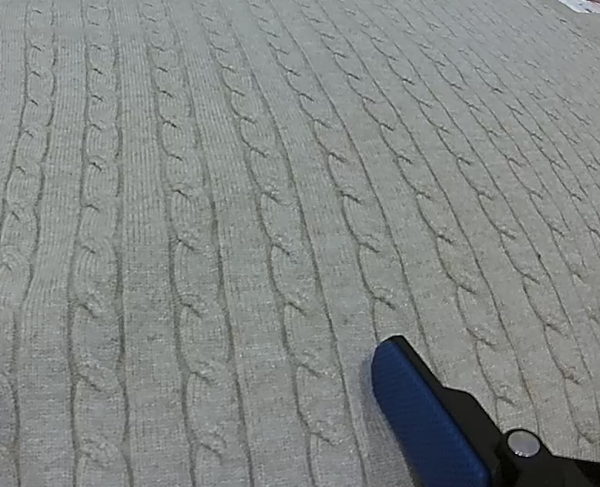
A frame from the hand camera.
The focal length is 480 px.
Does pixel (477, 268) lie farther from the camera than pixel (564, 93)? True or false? false
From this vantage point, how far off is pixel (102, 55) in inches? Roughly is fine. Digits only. 7
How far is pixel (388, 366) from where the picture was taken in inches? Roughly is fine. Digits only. 4
